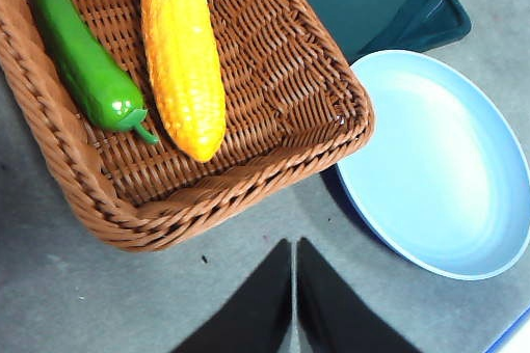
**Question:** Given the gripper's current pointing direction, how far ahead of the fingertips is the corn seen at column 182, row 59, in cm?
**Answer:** About 18.0 centimeters

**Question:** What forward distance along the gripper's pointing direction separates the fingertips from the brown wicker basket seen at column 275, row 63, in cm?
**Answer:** About 23.9 centimeters

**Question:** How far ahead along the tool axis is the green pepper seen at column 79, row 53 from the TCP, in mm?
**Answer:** About 167 millimeters

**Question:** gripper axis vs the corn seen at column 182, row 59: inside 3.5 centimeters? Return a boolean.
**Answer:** False

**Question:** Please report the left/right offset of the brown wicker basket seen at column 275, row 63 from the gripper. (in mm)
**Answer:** 15 millimeters left

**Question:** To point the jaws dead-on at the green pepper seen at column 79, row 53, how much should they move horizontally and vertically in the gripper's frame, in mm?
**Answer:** 124 millimeters left, 21 millimeters up

